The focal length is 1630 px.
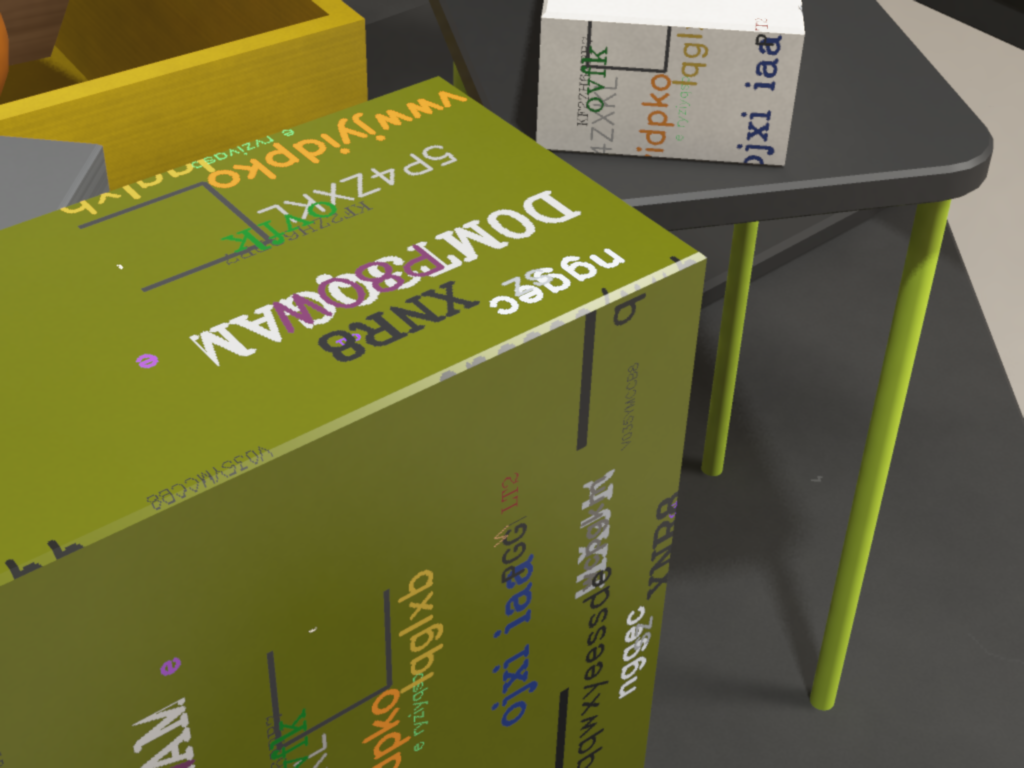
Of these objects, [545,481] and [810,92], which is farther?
[810,92]

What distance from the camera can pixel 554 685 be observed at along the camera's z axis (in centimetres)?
24.9

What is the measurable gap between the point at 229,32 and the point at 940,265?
25.5 cm

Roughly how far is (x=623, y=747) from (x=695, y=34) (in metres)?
0.124

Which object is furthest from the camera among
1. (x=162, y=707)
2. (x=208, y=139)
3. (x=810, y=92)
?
(x=208, y=139)

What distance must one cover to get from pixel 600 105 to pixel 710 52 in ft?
0.073

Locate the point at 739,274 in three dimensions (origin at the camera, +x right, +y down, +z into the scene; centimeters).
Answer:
(6.1, -2.9, 43.7)

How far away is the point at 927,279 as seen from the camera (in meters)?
0.331

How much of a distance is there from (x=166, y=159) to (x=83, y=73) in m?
0.242

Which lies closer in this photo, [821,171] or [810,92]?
[821,171]

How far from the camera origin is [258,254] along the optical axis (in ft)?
0.694

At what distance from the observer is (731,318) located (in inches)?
17.57

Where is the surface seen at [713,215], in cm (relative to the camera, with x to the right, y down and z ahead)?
(3.7, -3.1, 29.8)

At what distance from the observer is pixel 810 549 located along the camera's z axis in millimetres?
461

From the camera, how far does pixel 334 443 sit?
7.38 inches

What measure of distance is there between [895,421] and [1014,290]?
134.2 cm

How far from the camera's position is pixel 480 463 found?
8.16 inches

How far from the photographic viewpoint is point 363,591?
20.6 centimetres

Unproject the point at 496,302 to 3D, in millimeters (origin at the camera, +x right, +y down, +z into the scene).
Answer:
(-2, -10, 205)

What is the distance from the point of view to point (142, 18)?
572mm

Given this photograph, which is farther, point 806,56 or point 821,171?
point 806,56

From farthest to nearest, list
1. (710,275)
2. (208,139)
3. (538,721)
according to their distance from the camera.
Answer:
(710,275)
(208,139)
(538,721)

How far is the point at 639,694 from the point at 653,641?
0.012 m
